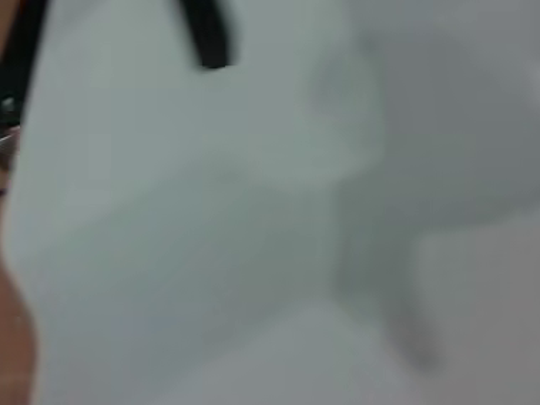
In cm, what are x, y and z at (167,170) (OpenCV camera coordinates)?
(-3.9, -1.2, 32.4)

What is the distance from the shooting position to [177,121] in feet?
1.11

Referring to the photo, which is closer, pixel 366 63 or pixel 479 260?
pixel 479 260

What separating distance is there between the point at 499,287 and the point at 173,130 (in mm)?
139

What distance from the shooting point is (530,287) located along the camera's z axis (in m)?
0.27

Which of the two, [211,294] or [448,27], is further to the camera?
[448,27]

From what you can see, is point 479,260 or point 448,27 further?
point 448,27

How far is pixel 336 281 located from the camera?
0.28 meters

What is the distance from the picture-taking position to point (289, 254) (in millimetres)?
288

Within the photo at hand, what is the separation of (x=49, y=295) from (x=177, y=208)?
0.179 ft

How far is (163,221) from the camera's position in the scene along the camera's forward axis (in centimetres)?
30.7

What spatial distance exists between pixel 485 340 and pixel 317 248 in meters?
0.06

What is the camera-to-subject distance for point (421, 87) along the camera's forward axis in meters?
0.33

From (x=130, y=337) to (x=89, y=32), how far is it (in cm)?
16.9

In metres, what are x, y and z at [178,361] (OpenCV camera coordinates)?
(-0.028, 0.050, 0.267)

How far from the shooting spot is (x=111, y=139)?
1.118ft

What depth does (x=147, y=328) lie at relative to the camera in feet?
0.91

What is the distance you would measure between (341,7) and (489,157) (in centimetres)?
10.3

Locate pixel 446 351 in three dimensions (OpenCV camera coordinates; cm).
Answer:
(5.1, 4.3, 25.5)

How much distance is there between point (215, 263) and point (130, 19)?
5.89 inches

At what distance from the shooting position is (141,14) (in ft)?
1.28
